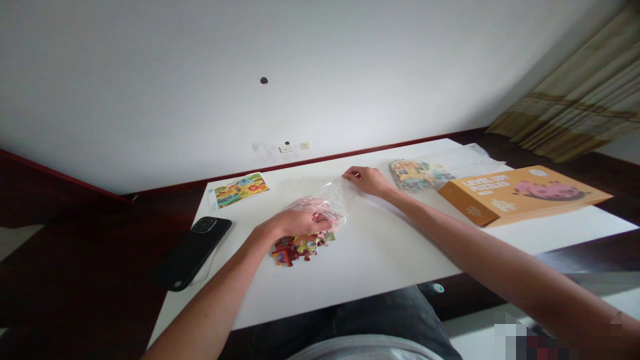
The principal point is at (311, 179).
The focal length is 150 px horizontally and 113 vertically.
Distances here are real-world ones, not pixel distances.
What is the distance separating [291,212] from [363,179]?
19.8cm

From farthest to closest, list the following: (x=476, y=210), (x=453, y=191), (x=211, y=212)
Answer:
(x=211, y=212) > (x=453, y=191) > (x=476, y=210)

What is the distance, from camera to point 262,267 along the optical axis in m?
0.305

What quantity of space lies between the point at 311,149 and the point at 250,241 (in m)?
1.241

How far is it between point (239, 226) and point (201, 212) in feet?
0.483

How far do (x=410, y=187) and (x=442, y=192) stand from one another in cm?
7.9

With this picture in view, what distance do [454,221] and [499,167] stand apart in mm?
349

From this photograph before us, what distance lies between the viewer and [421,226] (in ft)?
0.997

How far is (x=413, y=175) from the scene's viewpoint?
0.413m

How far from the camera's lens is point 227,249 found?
34.2cm

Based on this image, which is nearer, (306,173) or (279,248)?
(279,248)

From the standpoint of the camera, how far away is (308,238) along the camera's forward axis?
306 mm

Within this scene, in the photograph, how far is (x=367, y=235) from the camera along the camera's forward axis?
33.2 cm

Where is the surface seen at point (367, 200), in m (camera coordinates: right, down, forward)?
(0.145, 0.071, 0.399)

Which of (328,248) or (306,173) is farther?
(306,173)

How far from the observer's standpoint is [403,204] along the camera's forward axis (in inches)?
12.48

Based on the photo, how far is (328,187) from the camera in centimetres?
38.7

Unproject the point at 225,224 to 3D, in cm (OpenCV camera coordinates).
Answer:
(-19.6, 13.4, 35.0)

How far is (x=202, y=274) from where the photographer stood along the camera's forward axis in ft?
0.983

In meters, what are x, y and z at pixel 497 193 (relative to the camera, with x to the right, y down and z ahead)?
(0.382, 0.039, 0.317)

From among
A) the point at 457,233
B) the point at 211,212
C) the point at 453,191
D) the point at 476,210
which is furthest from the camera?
the point at 211,212

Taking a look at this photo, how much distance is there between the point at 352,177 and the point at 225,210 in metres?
0.365
